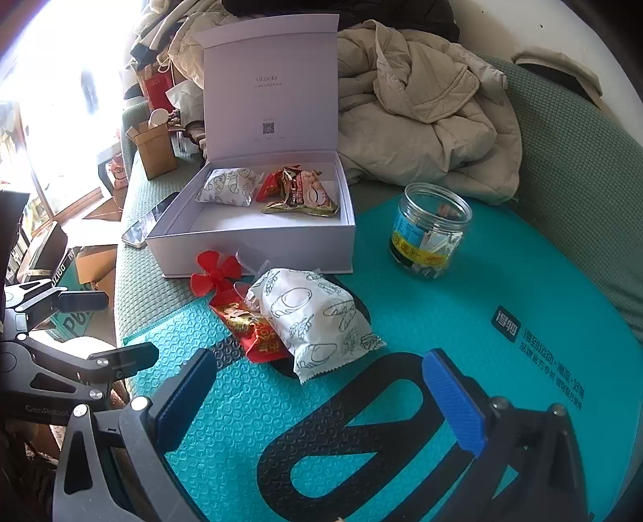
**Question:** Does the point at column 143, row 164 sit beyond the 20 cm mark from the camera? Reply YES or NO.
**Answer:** YES.

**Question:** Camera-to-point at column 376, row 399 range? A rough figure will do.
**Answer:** 17 cm.

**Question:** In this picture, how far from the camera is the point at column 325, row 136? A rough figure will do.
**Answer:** 35 cm.

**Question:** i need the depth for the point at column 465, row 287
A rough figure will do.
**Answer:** 25 cm.

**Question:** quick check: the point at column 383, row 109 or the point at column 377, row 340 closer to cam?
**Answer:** The point at column 377, row 340.

